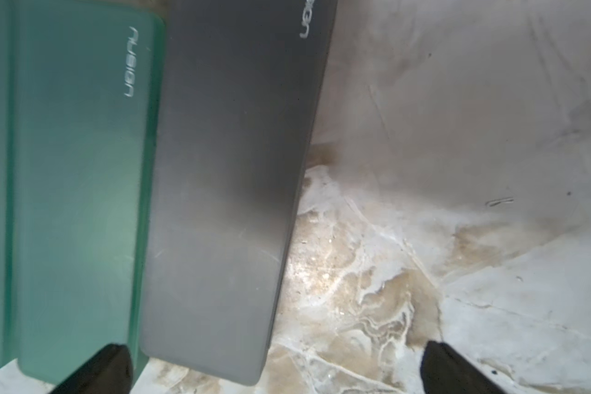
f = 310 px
Q: In the image from the wrist camera, what shift lines the gripper up on the matte black case at (x=243, y=67) (cm)? Round it.
A: left by 2cm / up by 7cm
Q: How far to go forward till I'm level with the matte black case at (x=243, y=67) (cm)? Round it.
A: about 7cm
